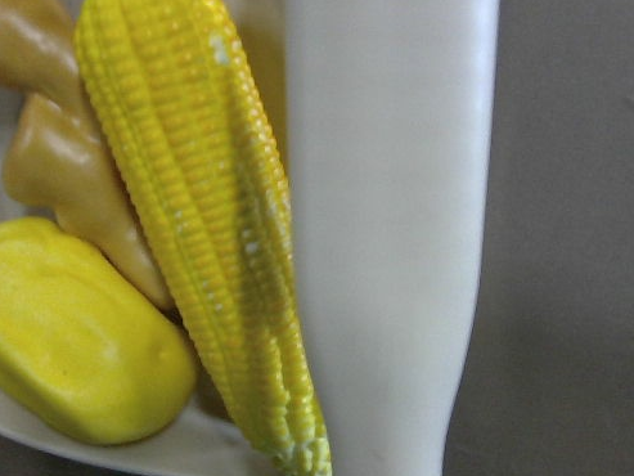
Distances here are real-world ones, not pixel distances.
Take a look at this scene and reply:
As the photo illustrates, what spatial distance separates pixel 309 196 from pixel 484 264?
0.145 metres

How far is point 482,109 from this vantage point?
0.362 feet

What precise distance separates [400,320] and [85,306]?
0.463 feet

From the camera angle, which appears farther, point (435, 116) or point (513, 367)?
point (513, 367)

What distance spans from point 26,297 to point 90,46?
0.089m

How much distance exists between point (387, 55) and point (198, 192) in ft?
0.342

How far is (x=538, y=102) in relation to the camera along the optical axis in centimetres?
22.1

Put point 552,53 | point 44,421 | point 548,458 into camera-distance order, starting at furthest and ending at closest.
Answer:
1. point 548,458
2. point 44,421
3. point 552,53

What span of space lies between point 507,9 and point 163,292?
0.162m

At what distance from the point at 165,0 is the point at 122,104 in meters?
0.035

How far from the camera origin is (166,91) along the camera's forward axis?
7.40 inches

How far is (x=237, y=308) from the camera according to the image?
7.95 inches

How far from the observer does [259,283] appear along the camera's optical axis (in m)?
0.199

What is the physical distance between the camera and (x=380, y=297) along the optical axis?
11.1 centimetres

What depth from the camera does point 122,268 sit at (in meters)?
0.221

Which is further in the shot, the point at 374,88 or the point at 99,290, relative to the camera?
the point at 99,290

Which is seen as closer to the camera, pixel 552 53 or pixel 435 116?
pixel 435 116

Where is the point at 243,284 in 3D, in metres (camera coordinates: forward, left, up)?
(0.200, 0.025, -0.016)

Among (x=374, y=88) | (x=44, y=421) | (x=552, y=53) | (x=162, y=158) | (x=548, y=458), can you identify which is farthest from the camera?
(x=548, y=458)

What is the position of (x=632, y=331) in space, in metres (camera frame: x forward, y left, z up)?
(0.240, -0.129, -0.038)

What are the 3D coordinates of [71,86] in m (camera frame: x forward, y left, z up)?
(0.205, 0.084, 0.052)

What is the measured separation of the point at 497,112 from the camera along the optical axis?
0.223m

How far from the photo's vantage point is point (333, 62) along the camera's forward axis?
107 millimetres
